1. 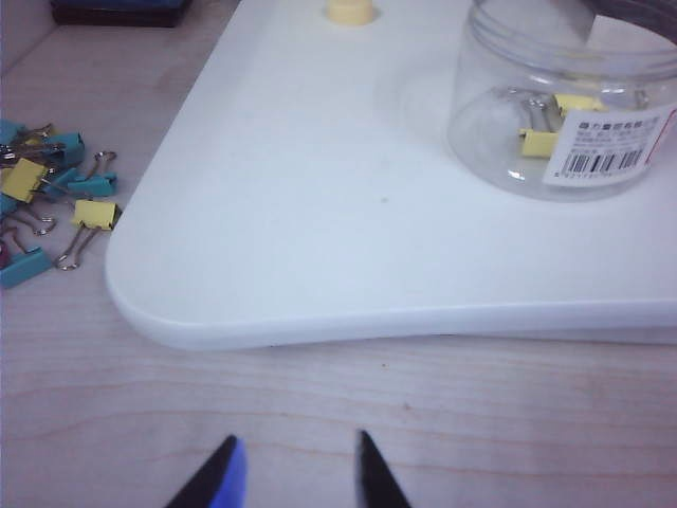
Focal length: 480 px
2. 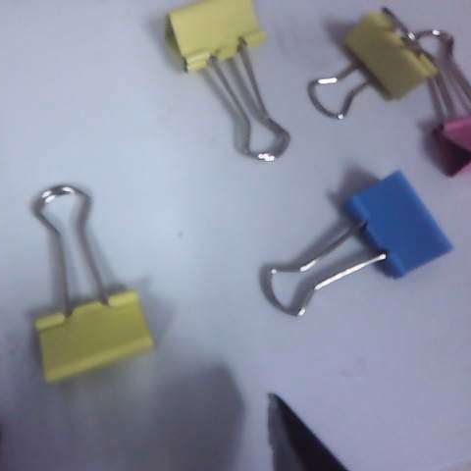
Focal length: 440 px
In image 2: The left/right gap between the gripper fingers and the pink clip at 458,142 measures 8.8 centimetres right.
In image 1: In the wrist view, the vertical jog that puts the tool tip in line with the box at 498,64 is 5.2 centimetres up.
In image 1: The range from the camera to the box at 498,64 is 19.4 centimetres.
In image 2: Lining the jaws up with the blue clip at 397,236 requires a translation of 6.7 centimetres right and 2.3 centimetres up.
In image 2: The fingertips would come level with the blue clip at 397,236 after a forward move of 3.7 centimetres.
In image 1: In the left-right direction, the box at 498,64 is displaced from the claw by 6.9 centimetres right.
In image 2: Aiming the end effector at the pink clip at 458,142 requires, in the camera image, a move up.
